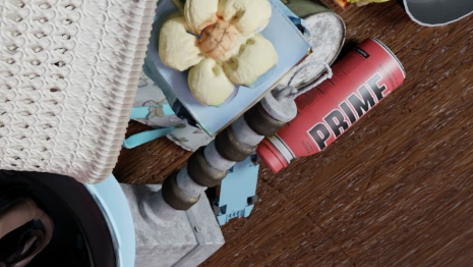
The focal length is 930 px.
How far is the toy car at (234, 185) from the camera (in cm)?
106.6
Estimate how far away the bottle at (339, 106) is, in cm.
100.9
